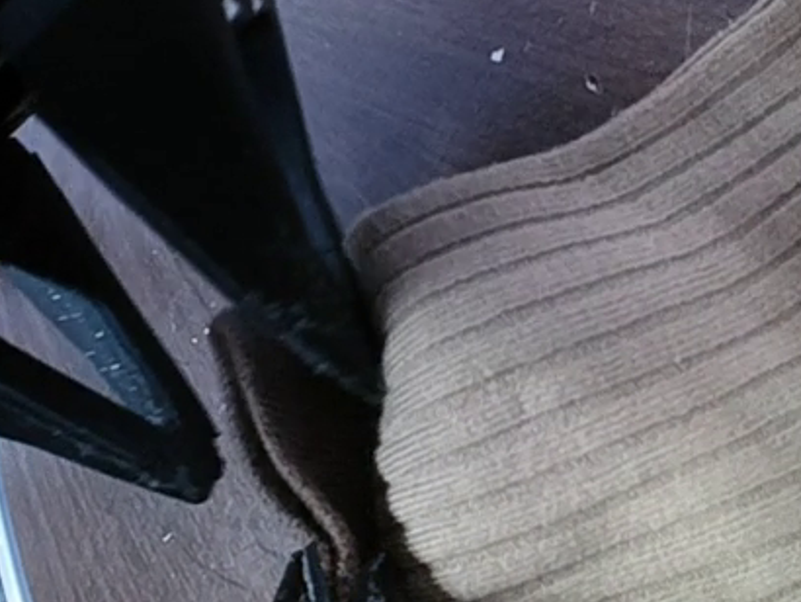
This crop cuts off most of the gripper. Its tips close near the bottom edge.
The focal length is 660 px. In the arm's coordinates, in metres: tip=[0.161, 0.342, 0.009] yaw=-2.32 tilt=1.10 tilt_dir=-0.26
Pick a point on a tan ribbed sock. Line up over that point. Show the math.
Tan ribbed sock: pixel (663, 450)
Spot straight below the gripper: (367, 576)
Offset right in the picture ≈ 0.050 m
Offset up in the picture ≈ 0.012 m
Picture right, in the arm's axes = (cos(yaw), sin(yaw)) = (cos(-2.32), sin(-2.32)) = (-0.681, -0.732)
Picture up, in the arm's axes = (-sin(yaw), cos(yaw)) = (0.732, -0.681)
Move = offset right * picture right + offset up * picture up = 0.050 * (-0.681, -0.732) + 0.012 * (0.732, -0.681) = (-0.025, -0.045) m
Target = tip + move = (0.161, 0.342) + (-0.025, -0.045) = (0.136, 0.297) m
Distance to move = sqrt((-0.025)^2 + (-0.045)^2) = 0.051 m
Lined up already (within 0.02 m)? 0.051 >= 0.02, so no
